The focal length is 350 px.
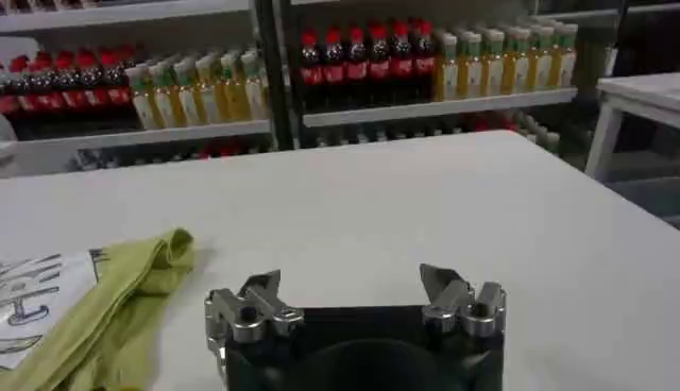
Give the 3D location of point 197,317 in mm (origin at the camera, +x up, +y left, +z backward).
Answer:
(-102, 132, -313)

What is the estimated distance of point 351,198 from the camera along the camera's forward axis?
48.9 cm

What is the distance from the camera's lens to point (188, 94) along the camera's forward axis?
3.618 feet

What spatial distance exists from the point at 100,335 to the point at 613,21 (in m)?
1.313

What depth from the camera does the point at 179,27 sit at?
4.182 ft

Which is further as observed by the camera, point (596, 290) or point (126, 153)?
point (126, 153)

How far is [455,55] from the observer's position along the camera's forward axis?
107.8 cm

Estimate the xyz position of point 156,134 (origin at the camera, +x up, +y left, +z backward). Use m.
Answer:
(0.219, 0.605, -1.128)

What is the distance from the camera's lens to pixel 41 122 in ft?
3.716

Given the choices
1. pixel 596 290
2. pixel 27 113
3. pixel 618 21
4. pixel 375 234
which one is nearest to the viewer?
pixel 596 290

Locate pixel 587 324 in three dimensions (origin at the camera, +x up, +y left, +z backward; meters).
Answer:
(-0.096, -0.191, -0.275)

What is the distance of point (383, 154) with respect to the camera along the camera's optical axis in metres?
0.619

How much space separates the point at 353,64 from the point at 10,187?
87.1 cm

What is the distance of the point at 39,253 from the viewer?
423 millimetres

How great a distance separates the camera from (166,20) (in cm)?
126.0

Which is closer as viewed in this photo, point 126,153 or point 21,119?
point 21,119

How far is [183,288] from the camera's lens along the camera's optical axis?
1.142 ft

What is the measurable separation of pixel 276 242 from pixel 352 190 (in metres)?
0.149

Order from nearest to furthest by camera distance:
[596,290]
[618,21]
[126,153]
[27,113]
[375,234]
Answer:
[596,290] → [375,234] → [618,21] → [27,113] → [126,153]

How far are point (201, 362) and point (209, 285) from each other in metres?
0.094

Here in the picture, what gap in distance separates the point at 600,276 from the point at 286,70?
88.5 centimetres

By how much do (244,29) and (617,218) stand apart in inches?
51.13

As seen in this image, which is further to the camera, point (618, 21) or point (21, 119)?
point (21, 119)
